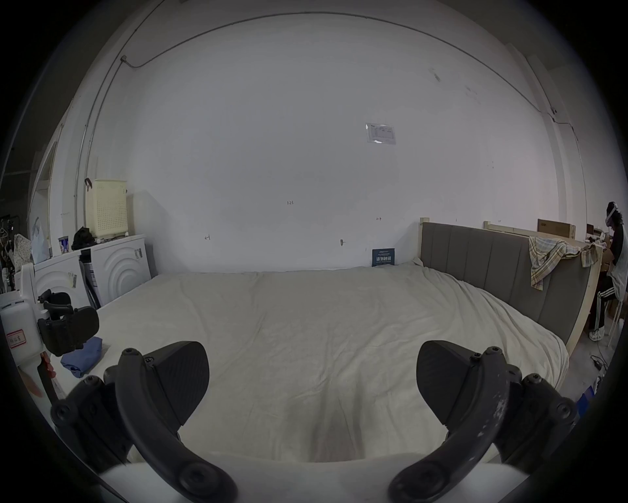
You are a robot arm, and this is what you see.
| viewer distance to the spot at (301, 246) | 1.25m |
| viewer distance to the spot at (430, 121) | 1.08m |
| viewer distance to the spot at (386, 249) | 1.27m |
